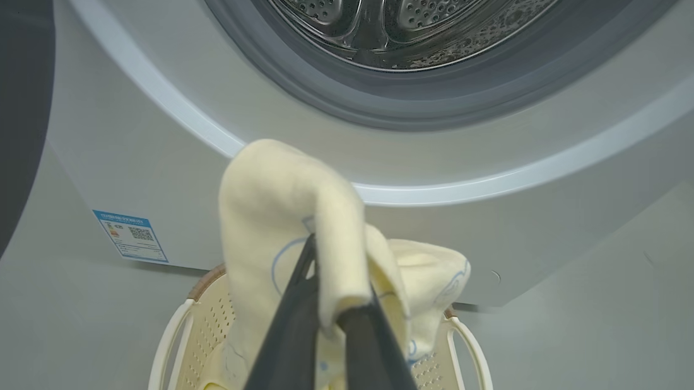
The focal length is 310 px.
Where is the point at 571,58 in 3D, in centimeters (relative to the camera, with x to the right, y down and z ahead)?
(15.3, -9.4, 21.5)

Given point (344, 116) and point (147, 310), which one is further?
point (147, 310)

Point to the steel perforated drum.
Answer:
(392, 14)

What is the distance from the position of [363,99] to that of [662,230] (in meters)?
0.92

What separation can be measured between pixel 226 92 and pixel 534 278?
0.43 m

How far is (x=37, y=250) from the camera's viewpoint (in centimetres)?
41.2

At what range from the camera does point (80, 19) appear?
180mm

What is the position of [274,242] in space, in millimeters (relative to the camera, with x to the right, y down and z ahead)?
(-26, 17, 109)

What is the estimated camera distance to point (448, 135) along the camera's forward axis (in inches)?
10.61

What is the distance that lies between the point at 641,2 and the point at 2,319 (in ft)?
2.28

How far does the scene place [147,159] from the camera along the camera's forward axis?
26.7cm

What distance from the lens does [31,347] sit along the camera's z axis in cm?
33.6

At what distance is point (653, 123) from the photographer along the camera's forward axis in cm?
23.8

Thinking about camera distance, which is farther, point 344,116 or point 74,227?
point 74,227

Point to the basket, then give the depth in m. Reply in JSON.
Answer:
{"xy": [431, 381], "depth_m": 0.339}

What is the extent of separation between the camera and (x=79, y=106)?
22.5cm

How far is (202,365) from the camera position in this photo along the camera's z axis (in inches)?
12.07

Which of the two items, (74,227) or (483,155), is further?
(74,227)

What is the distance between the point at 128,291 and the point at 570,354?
66.2 cm
